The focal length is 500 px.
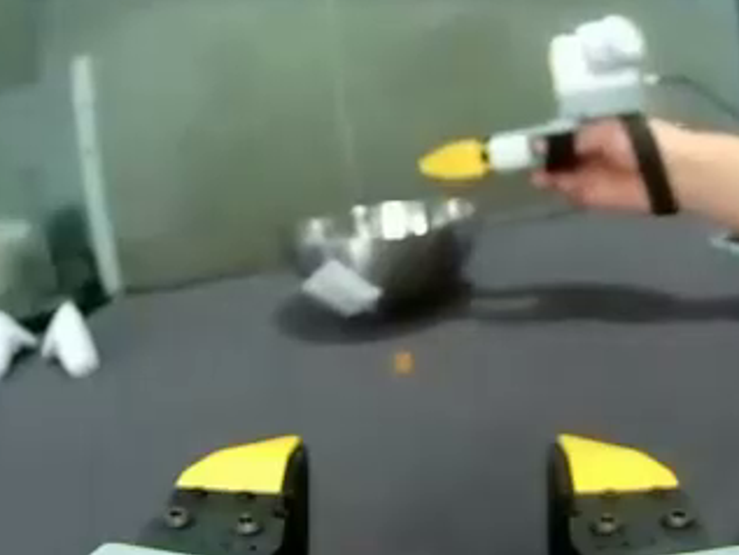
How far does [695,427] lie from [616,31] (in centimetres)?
28.2

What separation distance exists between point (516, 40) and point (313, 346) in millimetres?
757

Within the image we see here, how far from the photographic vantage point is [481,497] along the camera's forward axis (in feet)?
0.717

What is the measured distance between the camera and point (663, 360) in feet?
0.956

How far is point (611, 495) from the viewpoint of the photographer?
79 millimetres

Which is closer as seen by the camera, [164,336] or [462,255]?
[462,255]

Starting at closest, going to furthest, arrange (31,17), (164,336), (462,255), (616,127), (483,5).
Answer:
(616,127) → (462,255) → (164,336) → (31,17) → (483,5)

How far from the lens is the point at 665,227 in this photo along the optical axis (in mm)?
592

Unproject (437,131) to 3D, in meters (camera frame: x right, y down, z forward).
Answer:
(0.119, -0.259, 0.851)

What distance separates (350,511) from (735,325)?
304 millimetres

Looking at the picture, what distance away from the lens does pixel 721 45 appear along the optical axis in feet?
3.689

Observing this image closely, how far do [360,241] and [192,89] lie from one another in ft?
1.543

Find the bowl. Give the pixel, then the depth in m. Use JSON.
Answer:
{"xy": [381, 253], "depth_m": 0.406}

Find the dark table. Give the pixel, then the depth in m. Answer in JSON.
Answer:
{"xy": [651, 364], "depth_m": 0.291}

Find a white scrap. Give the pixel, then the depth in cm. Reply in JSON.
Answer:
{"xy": [339, 292], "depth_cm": 43.7}

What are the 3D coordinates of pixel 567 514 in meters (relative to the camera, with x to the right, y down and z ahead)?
(0.034, 0.044, 0.078)

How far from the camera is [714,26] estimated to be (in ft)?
3.606

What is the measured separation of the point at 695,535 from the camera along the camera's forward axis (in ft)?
0.205

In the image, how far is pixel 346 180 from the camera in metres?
0.814

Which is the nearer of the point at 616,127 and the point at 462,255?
the point at 616,127
